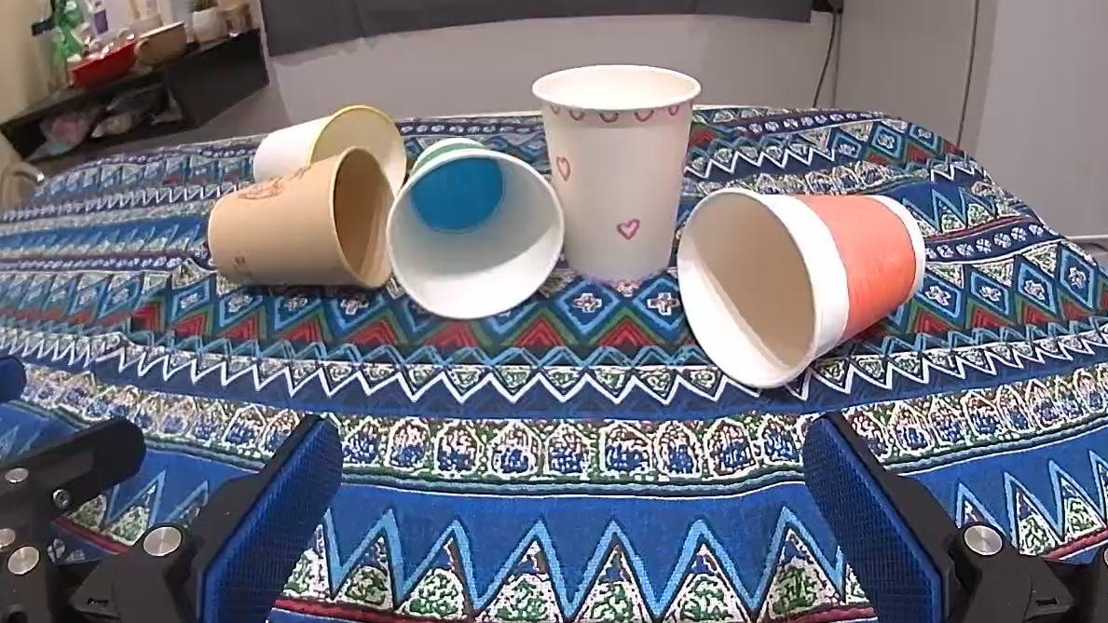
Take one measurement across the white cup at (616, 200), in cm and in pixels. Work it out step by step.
True size ≈ 10.4 cm
Opposite edges: (616, 65), (616, 280)
Apparent size = 280 - 65 = 215 px
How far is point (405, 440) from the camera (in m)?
0.192
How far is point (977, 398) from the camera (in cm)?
18.3
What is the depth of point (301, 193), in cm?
24.1
